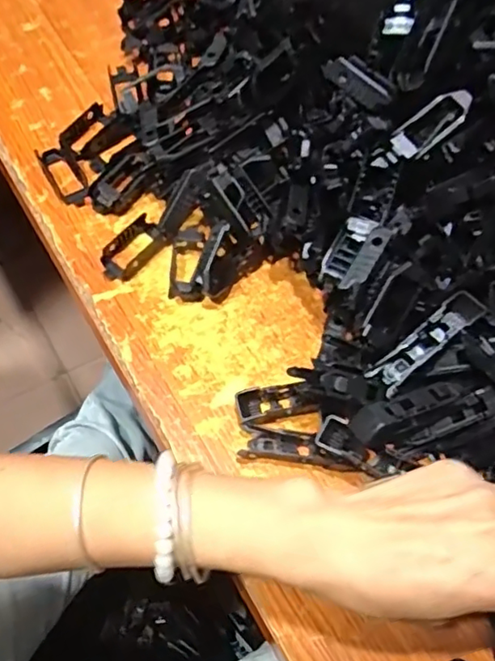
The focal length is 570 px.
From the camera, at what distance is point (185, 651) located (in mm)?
641

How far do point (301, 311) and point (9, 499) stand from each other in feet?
0.74

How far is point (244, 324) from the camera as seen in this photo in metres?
0.39

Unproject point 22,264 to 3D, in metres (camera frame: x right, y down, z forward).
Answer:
(-0.415, -0.116, 1.048)

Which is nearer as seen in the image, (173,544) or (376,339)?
(173,544)

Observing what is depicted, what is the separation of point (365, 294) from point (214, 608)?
48.9 cm

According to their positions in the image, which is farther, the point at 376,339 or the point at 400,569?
the point at 376,339

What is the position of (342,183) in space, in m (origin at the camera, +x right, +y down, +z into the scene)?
(0.051, -0.080, 0.369)

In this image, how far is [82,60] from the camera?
1.588 ft

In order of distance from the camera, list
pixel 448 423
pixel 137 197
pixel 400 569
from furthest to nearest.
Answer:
pixel 137 197 > pixel 448 423 > pixel 400 569

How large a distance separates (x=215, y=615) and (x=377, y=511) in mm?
497

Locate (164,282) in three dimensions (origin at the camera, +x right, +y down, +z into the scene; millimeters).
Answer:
(-57, -29, 391)

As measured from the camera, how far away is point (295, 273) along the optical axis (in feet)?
1.34

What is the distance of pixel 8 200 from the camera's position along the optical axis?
104.8cm

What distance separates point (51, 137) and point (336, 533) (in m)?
0.35

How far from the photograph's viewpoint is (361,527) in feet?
0.82

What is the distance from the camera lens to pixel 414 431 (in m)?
0.33

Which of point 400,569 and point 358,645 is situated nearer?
point 400,569

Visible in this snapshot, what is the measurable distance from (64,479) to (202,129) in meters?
0.27

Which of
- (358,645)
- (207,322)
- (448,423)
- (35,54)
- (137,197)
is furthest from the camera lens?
(35,54)

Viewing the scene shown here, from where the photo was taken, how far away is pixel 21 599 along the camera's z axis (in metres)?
0.42

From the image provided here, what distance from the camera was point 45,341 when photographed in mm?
1001

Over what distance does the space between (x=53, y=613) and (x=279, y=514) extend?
1.000ft
